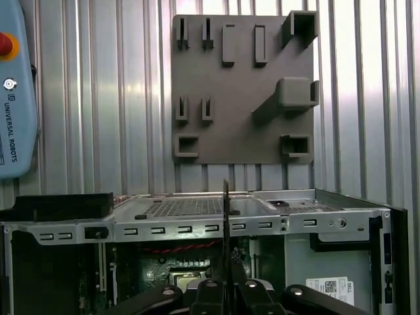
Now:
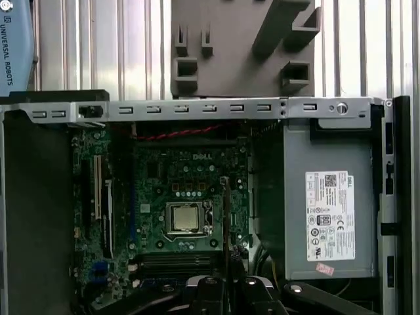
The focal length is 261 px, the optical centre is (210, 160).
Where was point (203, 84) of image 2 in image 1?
[204, 152]
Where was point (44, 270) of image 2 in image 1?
out of view
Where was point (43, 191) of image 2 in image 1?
[49, 276]
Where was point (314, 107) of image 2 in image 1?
[314, 223]
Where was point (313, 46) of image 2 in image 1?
[312, 110]
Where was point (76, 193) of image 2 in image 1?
[81, 263]
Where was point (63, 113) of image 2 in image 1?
[70, 235]
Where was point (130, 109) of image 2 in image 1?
[135, 230]
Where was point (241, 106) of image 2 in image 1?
[243, 225]
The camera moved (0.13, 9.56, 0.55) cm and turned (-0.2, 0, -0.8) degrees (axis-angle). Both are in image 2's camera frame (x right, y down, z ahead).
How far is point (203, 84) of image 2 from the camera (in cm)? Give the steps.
In image 1: (204, 152)
Lens distortion: small
Corrected for the turn = (204, 152) rotated by (0.2, 0, 0.8) degrees = (204, 151)
Shift in y = 151 - 84 = 67 px
Pixels from centre = 151 - 160 = -9 px
Depth = (focal length * move down - pixels from centre * move ahead) / shift = (261 * 9.56 - (-9) * 0.55) / 67 = (2495.16 - (-4.95)) / 67 = 2500.11 / 67 = 37.3 cm
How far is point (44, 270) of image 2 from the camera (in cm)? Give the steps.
In image 1: out of view, so can't triangulate
Depth ~ 29.2 cm
